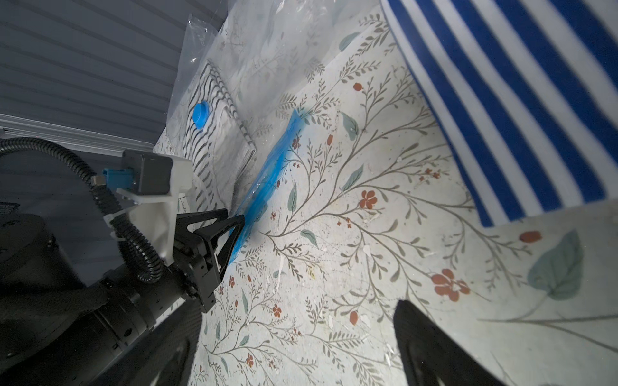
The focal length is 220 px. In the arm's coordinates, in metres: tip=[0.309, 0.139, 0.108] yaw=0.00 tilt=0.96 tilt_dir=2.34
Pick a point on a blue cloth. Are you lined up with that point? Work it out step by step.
Blue cloth: at (513, 65)
Going straight down, the gripper lands at: (392, 278)
Offset right in the image ≈ 0.076 m
Offset up in the image ≈ 0.090 m
Image right, in the arm's axes = (cos(yaw), sin(yaw)) = (cos(0.00), sin(0.00)) = (1.000, 0.000)
Image up, in the arm's axes = (-sin(yaw), cos(yaw)) = (0.000, 1.000)
Move = offset right × image right + offset up × image up = 0.076 × (1.000, 0.000) + 0.090 × (0.000, 1.000) = (0.076, 0.090) m
Goal = tip + move = (0.309, 0.139) + (0.076, 0.090) = (0.385, 0.229) m
Distance to move = √(0.076² + 0.090²) = 0.118 m
Lined up (within 0.02 m)? 0.118 ≥ 0.02, so no
